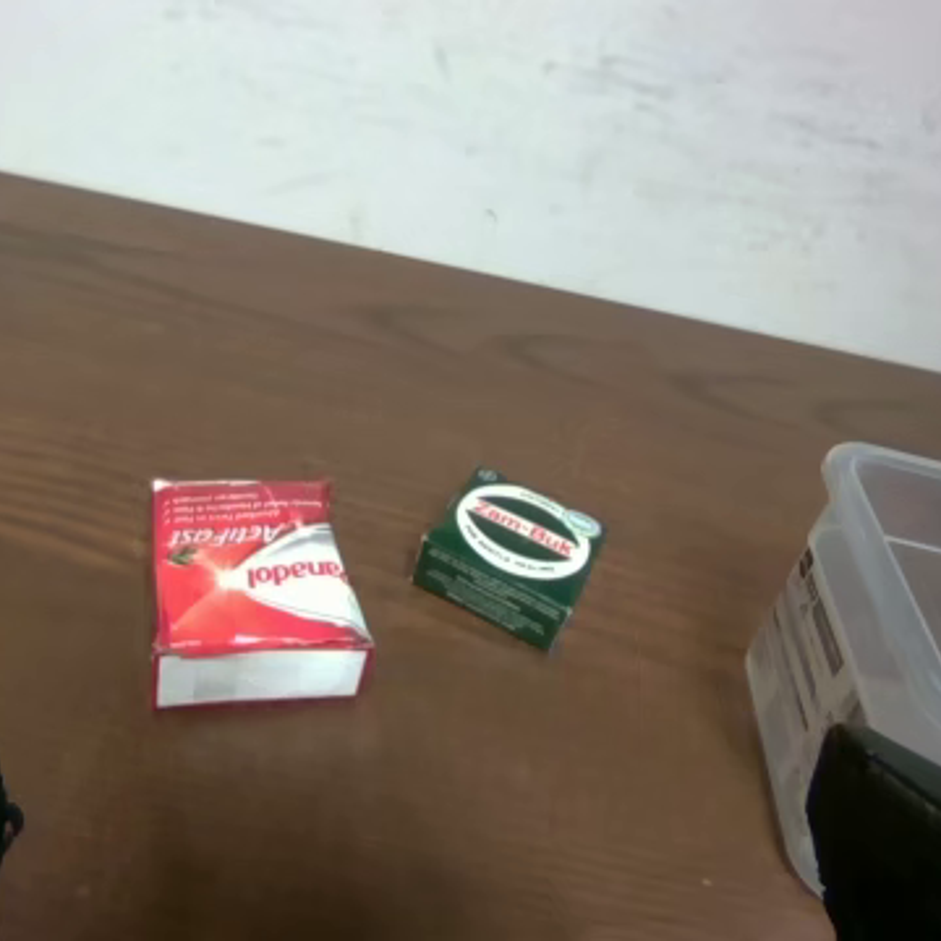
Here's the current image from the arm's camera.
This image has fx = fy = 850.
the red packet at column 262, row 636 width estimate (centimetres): 6.3
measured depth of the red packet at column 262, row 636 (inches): 10.5
